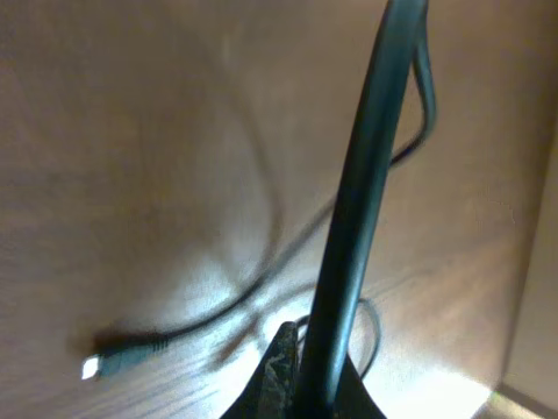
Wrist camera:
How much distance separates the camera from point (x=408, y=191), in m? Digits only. 0.366
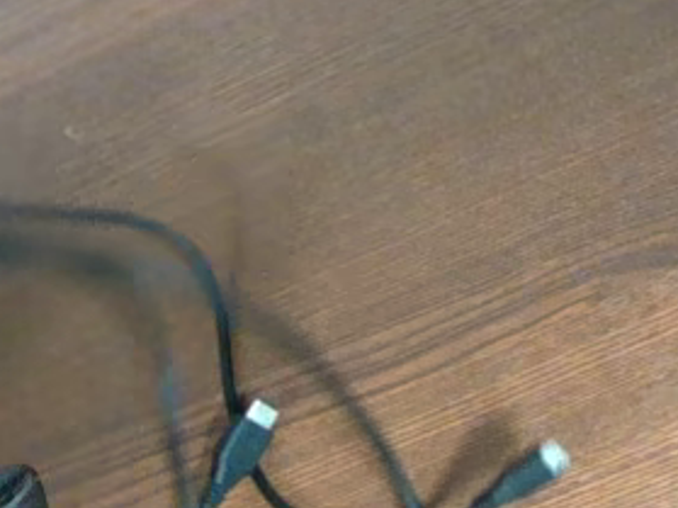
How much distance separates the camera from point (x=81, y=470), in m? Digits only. 0.419
